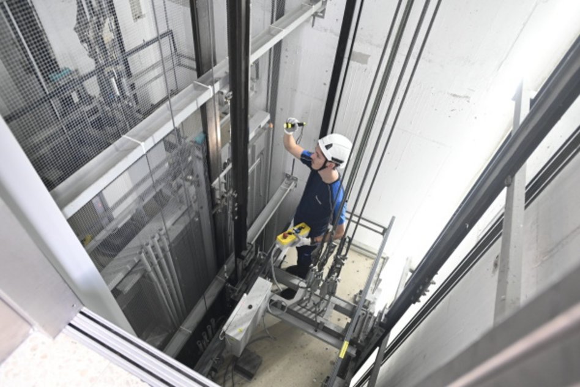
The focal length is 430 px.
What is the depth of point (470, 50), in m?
2.809
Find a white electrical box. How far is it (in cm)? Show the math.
Pixel: (246, 316)
Opposite edges: (229, 350), (265, 279)
Size in the image = √((265 - 229)² + (350 - 279)²) = 80 px
Actual size ≈ 57.4 cm
Depth = focal length · actual size / size in the image = 430 · 57.4 / 80 = 308.5 cm
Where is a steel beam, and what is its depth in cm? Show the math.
Pixel: (221, 279)
Opposite edges: (168, 354), (290, 179)
Size in the image = √((290 - 168)² + (354 - 179)²) = 213 px
Actual size ≈ 168.9 cm
Depth = focal length · actual size / size in the image = 430 · 168.9 / 213 = 341.0 cm
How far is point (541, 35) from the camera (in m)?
2.599
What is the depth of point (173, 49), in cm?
220.4
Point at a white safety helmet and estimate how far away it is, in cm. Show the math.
Pixel: (336, 148)
Opposite edges: (322, 137), (347, 160)
Size in the image = √((347 - 322)² + (160 - 137)²) = 34 px
Actual size ≈ 25.2 cm
Depth = focal length · actual size / size in the image = 430 · 25.2 / 34 = 318.7 cm
